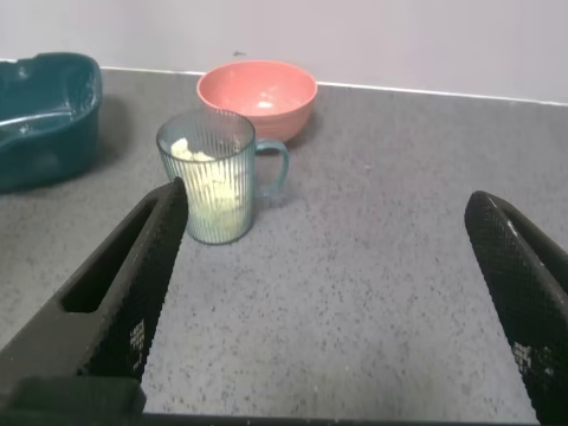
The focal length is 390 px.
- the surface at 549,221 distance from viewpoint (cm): 42
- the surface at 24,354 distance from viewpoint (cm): 7
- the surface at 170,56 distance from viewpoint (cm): 65
